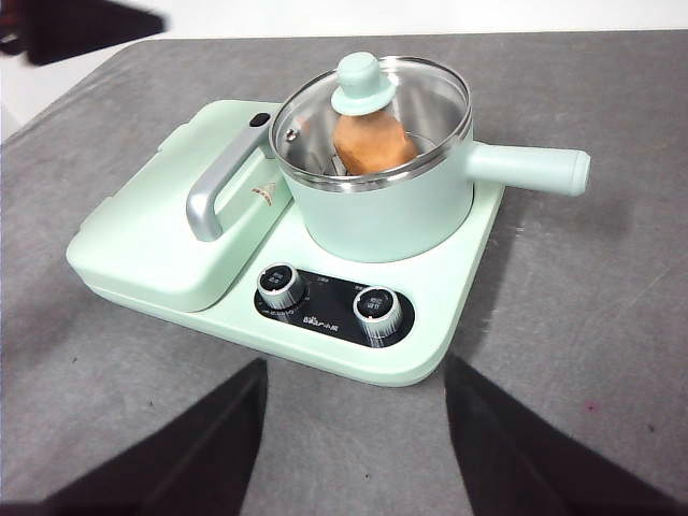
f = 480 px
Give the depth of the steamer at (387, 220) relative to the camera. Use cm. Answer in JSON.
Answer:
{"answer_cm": 35.4}
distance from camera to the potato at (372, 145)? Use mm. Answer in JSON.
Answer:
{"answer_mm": 365}
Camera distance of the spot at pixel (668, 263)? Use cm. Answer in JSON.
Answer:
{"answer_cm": 39.7}
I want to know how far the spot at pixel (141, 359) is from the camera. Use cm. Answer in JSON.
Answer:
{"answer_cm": 44.9}
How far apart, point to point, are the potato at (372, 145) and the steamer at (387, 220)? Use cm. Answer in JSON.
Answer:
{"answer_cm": 5.9}
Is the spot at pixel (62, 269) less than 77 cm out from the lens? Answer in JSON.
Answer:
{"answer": true}
